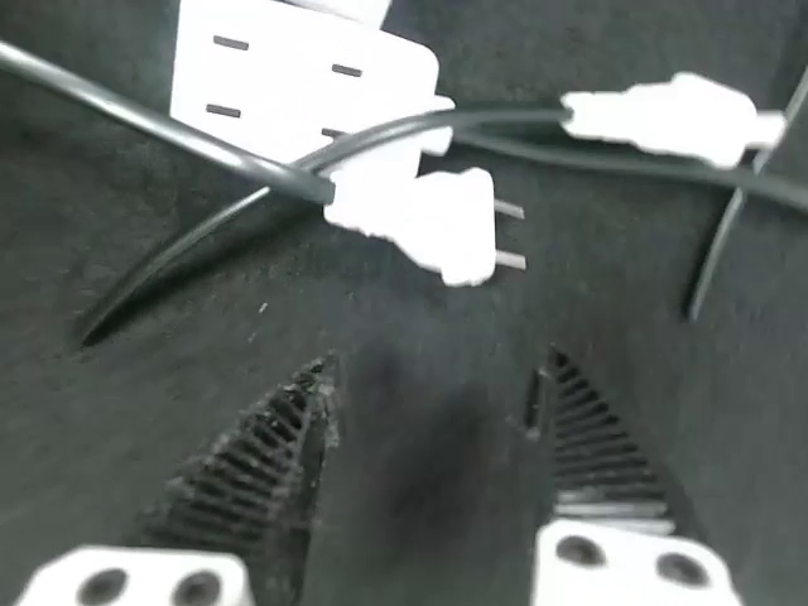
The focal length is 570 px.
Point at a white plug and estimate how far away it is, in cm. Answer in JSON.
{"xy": [695, 116], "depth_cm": 12.8}
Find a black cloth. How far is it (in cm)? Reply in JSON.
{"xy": [284, 289], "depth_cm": 13.8}
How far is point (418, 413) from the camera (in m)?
0.153
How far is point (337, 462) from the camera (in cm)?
15.3
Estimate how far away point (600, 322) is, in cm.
15.6
